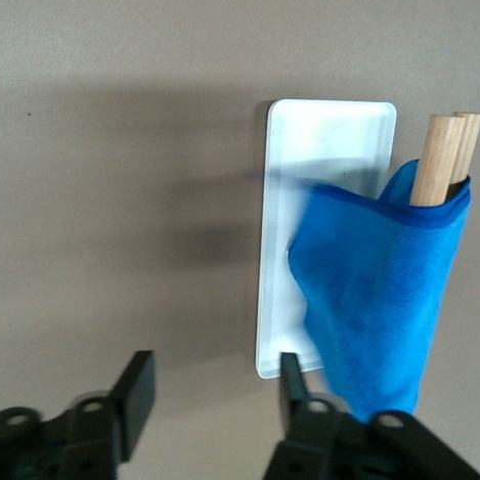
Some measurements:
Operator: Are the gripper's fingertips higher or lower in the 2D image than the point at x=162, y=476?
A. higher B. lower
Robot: A.
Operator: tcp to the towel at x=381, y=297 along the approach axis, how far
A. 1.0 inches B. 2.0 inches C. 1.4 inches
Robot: B.
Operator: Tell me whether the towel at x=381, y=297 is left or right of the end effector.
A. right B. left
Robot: A.
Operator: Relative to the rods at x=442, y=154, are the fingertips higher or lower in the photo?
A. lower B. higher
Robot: A.
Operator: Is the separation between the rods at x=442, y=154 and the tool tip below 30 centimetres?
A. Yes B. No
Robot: A.
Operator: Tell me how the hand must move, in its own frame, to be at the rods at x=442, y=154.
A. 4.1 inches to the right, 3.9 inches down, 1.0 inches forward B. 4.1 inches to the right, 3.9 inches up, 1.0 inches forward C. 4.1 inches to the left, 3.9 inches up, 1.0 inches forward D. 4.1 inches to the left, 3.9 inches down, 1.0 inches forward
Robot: B.
